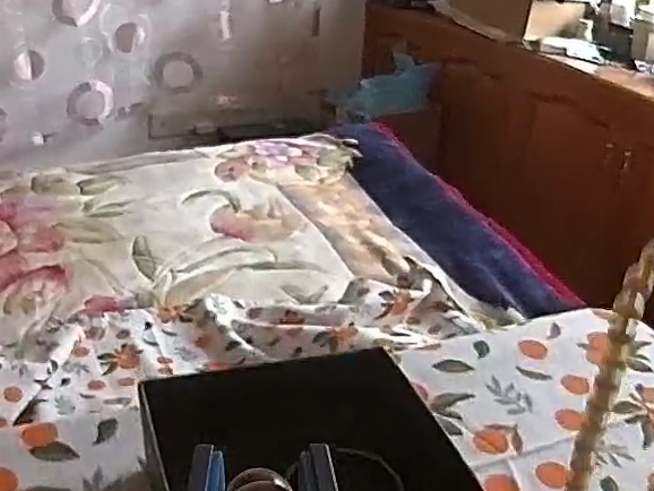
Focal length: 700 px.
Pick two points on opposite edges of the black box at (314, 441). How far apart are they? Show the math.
Physical span ≈ 16.0 cm
Edge pixels: (139, 394), (479, 486)
Apparent span = sqrt((479 - 139)^2 + (486 - 394)^2) = 352 px
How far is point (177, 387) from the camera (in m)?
0.33
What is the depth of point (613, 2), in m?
1.63
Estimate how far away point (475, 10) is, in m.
1.78
